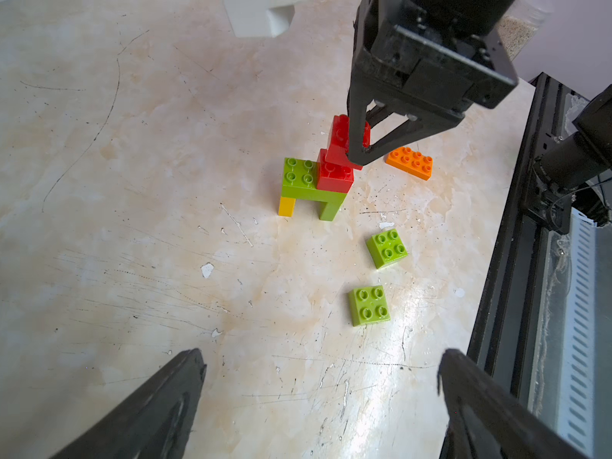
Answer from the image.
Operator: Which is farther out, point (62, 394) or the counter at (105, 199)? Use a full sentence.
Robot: As for point (62, 394) and the counter at (105, 199), the farther away is the counter at (105, 199).
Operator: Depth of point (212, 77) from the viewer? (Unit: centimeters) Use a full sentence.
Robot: Along the camera's viewing axis, point (212, 77) is 35.7 cm out.
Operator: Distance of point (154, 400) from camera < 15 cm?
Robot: Yes
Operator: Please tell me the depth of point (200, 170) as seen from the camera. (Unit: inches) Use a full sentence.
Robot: Point (200, 170) lies at roughly 11.6 in from the camera.
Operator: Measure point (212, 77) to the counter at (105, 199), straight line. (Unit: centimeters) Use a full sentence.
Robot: A string stretched from point (212, 77) to the counter at (105, 199) would measure 20.8 cm.
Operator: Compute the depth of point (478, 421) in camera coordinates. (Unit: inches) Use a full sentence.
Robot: Point (478, 421) sits 3.0 in from the camera.
